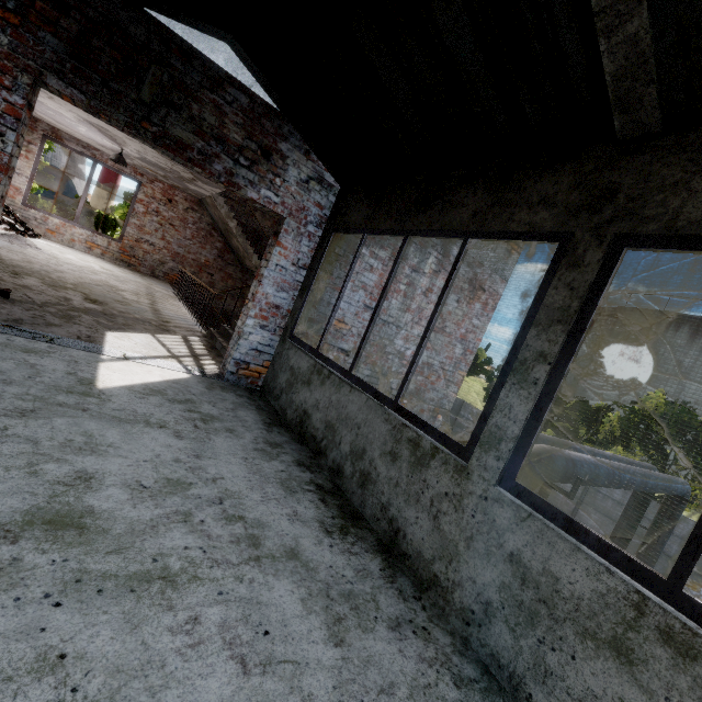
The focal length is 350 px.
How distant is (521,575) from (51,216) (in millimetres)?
14650

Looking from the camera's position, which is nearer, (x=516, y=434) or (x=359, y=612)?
(x=359, y=612)

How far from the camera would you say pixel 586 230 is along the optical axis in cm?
200

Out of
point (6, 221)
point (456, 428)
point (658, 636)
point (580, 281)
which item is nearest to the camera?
point (658, 636)

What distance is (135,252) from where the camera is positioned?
12.2m

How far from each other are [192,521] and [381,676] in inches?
46.9

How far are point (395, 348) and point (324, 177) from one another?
2.82 metres

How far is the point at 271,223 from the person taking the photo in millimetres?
14289

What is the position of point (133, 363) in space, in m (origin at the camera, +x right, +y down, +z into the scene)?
(-2.40, 0.14, 3.87)

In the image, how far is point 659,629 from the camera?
54.3 inches

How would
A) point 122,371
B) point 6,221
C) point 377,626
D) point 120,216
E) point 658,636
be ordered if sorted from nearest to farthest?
point 658,636, point 377,626, point 122,371, point 6,221, point 120,216

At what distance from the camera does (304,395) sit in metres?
3.88

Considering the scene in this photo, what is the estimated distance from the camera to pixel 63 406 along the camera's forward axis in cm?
253

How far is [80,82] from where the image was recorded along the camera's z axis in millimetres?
3066

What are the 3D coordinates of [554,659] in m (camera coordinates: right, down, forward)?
(0.93, 1.41, 1.60)

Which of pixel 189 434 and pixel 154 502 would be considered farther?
pixel 189 434

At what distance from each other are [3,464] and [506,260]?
7237mm

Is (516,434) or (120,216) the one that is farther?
(120,216)

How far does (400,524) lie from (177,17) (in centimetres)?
474

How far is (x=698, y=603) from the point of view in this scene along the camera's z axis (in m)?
1.34

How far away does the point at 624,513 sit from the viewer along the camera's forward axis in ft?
41.8

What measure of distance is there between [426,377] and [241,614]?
537 centimetres

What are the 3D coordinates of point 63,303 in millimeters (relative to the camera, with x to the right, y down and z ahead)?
(-4073, -675, 4965)
